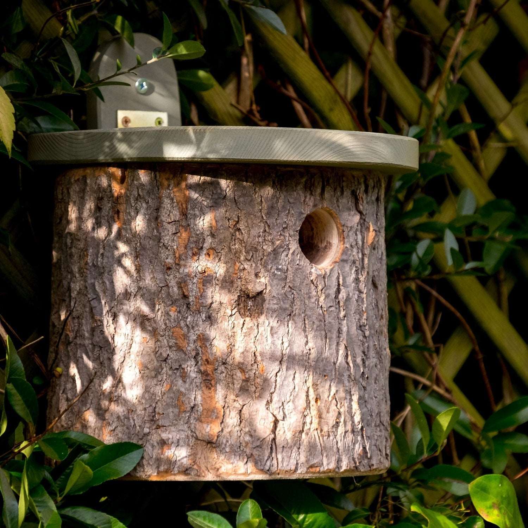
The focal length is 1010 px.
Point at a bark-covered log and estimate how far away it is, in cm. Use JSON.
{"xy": [225, 316], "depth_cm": 52.3}
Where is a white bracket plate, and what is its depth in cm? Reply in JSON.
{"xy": [141, 119], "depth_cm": 60.6}
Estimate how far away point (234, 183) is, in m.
0.526
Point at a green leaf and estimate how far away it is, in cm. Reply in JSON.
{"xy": [111, 461], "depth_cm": 51.5}
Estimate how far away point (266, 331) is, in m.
0.526
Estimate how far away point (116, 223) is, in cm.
53.3
